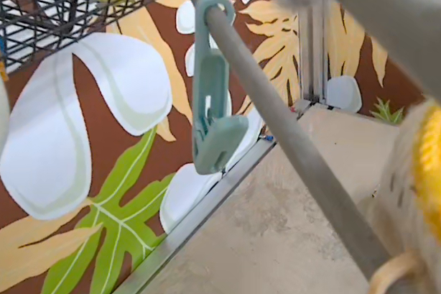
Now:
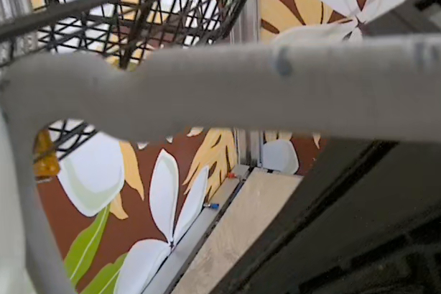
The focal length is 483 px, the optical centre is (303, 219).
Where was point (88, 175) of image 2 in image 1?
[133, 96]
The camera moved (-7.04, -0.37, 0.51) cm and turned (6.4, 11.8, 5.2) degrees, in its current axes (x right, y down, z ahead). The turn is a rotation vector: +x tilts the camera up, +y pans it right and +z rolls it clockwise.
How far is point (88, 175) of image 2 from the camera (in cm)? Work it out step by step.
Match in image 1: (133, 96)
Lens distortion: small, but non-square pixels can throw off triangulation
Depth by eye ≈ 40.5 cm
